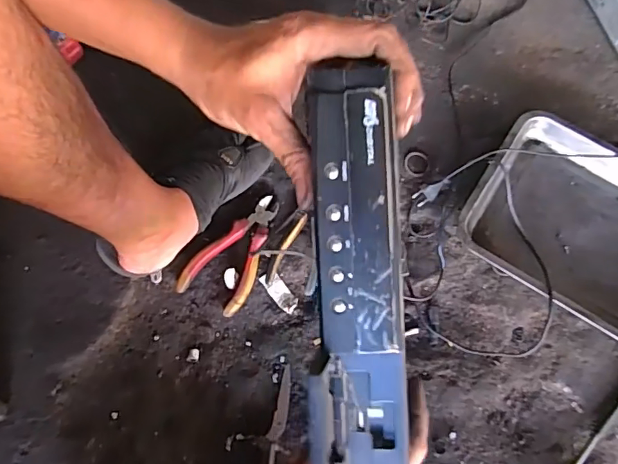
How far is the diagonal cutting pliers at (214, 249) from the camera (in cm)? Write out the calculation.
Opposite edges: (278, 203), (223, 314)
Actual span across the line of sight ≈ 17.4 cm
Span in pixels = sqrt((278 - 223)^2 + (314 - 203)^2) = 124 px
Focal length ≈ 480 px
Distance from the camera = focal length * actual span / span in pixels = 480 * 17.4 / 124 = 67.4 cm
